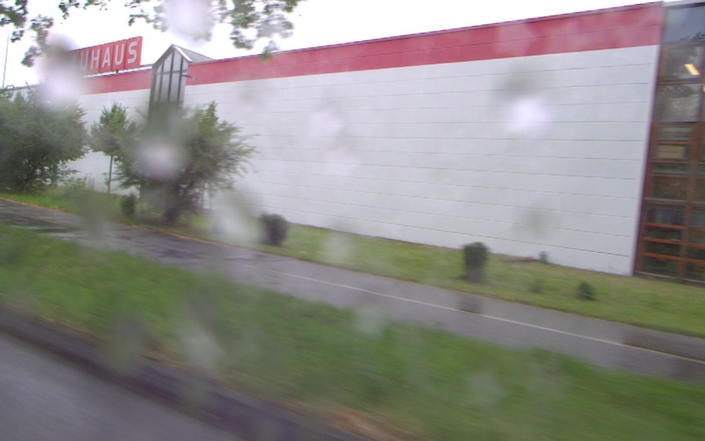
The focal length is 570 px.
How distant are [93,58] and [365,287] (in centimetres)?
4235

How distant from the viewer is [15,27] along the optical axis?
13414 millimetres

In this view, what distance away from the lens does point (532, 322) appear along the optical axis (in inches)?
366

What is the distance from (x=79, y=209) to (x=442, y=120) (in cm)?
1485

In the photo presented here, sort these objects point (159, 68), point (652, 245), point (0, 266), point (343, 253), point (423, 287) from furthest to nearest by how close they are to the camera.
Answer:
point (159, 68), point (652, 245), point (343, 253), point (423, 287), point (0, 266)

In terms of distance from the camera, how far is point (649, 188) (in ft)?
65.7

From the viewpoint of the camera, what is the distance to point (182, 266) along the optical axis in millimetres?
9142

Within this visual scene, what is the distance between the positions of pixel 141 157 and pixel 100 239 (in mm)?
4932

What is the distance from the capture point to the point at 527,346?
24.3 ft

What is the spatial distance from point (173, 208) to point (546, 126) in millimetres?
13915

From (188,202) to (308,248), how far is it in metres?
4.44

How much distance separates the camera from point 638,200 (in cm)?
1996

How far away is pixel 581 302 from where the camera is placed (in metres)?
11.8

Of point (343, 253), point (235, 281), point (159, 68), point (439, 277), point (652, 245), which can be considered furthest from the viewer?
point (159, 68)

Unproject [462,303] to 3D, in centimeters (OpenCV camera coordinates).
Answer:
(193, 141, 1032)

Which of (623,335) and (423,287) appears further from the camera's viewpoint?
(423,287)

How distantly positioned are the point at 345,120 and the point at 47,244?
760 inches

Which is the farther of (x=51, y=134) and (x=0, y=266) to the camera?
(x=51, y=134)

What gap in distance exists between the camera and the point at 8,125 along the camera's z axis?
20.6m

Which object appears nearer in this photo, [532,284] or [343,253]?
[532,284]

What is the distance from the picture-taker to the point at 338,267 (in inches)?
505

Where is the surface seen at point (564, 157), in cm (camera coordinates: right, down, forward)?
(762, -222, 2144)

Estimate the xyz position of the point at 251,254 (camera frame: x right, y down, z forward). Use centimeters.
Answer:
(-243, 79, 1348)
